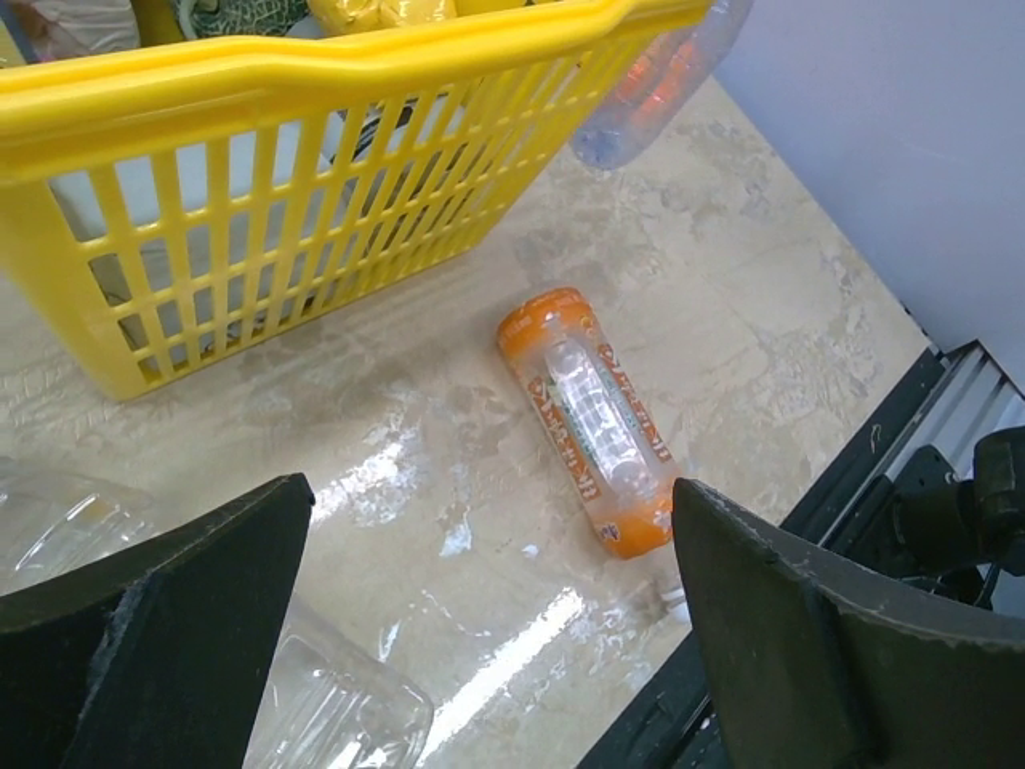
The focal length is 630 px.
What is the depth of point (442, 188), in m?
0.314
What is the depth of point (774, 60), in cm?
68.7
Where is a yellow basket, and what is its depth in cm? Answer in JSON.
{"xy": [209, 193], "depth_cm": 19.9}
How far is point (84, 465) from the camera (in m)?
0.309
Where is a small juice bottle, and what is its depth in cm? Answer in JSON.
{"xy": [614, 452], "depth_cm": 37.3}
